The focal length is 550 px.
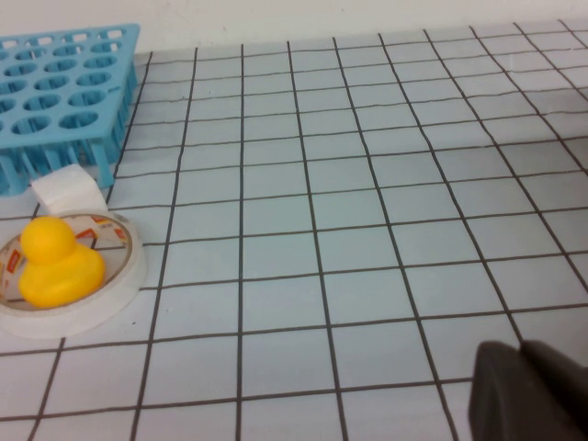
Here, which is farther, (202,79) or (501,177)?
(202,79)

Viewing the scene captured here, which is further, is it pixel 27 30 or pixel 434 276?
pixel 27 30

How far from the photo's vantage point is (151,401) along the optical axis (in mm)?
265

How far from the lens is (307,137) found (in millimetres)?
432

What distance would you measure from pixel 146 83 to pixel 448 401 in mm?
385

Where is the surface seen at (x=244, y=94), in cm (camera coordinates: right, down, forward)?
(-3.6, -11.6, 48.7)

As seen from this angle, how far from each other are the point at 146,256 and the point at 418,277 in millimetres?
162

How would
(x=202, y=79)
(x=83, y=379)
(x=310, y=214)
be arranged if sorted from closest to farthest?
(x=83, y=379)
(x=310, y=214)
(x=202, y=79)

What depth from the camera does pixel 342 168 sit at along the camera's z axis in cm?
39.9

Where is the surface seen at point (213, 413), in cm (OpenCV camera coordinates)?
(-3.4, 8.7, 25.9)

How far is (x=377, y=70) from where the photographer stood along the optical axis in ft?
1.671

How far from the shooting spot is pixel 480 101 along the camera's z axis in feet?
1.511

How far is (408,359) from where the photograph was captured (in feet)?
0.909

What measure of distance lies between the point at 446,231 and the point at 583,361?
0.350 feet

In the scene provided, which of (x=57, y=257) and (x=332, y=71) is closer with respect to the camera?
(x=57, y=257)

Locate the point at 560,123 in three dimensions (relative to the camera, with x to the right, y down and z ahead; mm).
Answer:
(212, -80, 432)

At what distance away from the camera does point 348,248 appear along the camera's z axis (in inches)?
13.31

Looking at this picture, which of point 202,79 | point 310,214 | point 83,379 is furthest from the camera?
point 202,79

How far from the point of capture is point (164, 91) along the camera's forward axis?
0.495 meters

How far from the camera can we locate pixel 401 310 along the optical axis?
301 mm

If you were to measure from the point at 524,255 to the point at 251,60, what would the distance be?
1.063 feet

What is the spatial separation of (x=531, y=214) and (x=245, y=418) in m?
0.222

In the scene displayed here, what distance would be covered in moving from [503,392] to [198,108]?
41.5 centimetres
